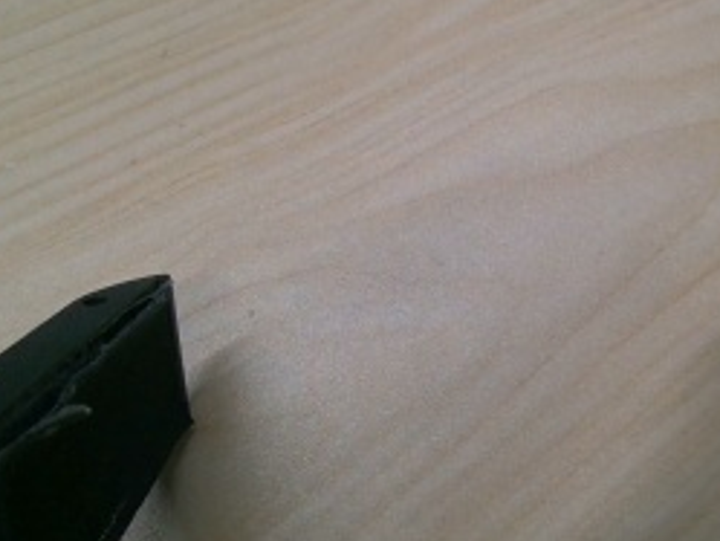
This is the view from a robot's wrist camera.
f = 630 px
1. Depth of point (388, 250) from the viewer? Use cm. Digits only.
11.1
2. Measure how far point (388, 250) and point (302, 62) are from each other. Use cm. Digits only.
4.8
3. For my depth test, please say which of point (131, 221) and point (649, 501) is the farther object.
point (131, 221)
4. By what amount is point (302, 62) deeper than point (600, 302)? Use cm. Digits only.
3.0
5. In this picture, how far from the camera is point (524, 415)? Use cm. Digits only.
9.5
